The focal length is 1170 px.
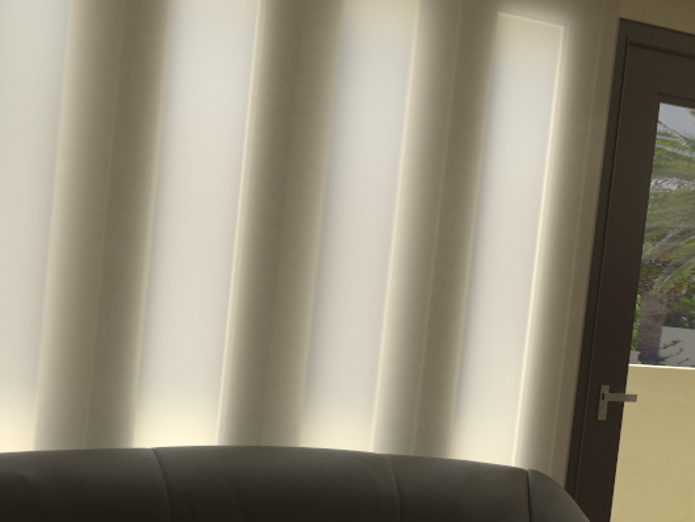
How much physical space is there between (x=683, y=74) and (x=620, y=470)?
1.50 m

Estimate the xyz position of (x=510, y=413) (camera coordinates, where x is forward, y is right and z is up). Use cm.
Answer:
(406, 57, -54)

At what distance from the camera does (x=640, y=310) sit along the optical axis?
14.3ft

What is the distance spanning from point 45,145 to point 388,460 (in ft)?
4.54

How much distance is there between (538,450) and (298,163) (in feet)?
4.43

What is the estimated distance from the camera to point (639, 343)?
436 centimetres

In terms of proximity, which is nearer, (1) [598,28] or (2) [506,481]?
(2) [506,481]

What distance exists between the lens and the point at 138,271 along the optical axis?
11.6 feet

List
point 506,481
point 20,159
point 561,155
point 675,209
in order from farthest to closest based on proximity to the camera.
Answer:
1. point 675,209
2. point 561,155
3. point 506,481
4. point 20,159

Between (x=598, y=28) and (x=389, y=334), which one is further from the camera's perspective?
(x=598, y=28)

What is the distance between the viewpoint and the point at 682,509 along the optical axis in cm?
448

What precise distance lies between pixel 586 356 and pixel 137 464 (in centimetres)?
175

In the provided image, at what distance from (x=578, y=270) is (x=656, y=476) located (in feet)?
3.03

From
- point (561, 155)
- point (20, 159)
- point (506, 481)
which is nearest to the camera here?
point (20, 159)

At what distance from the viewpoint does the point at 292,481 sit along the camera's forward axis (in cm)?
336

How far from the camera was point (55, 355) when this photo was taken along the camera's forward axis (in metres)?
3.44

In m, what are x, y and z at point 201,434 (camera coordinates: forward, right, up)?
(3.62, -0.45, -0.54)

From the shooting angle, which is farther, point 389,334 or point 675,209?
point 675,209

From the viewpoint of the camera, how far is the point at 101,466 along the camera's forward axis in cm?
320

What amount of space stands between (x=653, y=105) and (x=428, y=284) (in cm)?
114

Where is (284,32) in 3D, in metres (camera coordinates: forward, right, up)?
(3.67, -0.19, 0.70)

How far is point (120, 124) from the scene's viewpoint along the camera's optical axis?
3.49 meters

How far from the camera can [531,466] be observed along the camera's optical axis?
4107 mm
